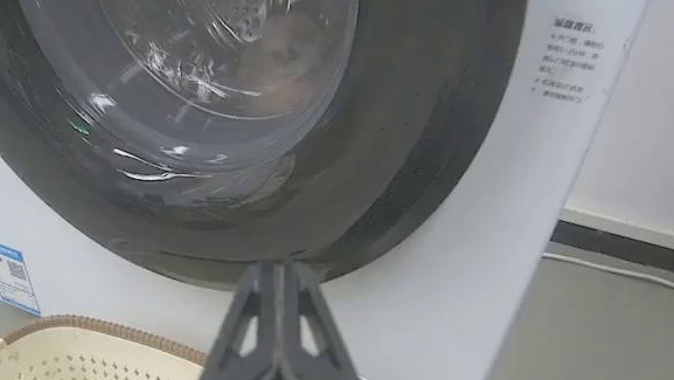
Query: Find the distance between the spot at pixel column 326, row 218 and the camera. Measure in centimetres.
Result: 41.9 cm.
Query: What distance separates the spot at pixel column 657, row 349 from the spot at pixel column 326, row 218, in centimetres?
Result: 65.2 cm.
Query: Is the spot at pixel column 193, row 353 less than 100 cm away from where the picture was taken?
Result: Yes.
